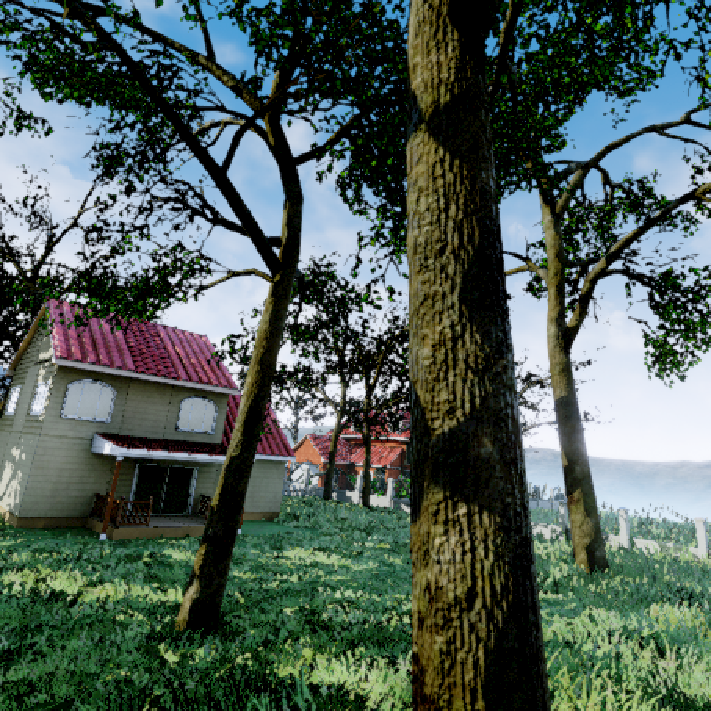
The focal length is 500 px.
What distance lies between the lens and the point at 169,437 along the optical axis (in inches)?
931

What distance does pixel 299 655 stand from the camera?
987 centimetres

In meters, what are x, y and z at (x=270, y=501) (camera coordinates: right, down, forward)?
(-4.70, 7.86, 28.61)

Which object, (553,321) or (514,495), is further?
(553,321)

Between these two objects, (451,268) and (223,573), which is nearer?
(451,268)

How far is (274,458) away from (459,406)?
2581cm

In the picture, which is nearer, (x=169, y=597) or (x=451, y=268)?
(x=451, y=268)

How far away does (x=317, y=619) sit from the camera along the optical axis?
1174cm

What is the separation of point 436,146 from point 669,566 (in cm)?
2240

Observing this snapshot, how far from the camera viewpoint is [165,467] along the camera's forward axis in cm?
2352

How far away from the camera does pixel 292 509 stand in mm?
30110

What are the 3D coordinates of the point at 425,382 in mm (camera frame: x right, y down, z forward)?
(522, 185, 3814)

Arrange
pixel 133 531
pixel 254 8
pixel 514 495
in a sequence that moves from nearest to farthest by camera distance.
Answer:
1. pixel 514 495
2. pixel 254 8
3. pixel 133 531

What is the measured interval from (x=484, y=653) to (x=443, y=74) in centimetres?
428

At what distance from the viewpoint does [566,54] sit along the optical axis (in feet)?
61.5

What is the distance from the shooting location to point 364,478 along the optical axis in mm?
37861

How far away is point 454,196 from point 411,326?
3.57ft

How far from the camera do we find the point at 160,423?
23.3 metres

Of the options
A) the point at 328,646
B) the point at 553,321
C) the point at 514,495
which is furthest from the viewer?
the point at 553,321

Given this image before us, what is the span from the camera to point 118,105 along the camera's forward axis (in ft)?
38.1

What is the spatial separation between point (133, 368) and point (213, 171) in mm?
13124

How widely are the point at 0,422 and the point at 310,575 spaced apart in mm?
19180

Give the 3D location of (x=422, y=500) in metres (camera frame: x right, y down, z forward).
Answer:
(0.48, 1.02, 3.78)
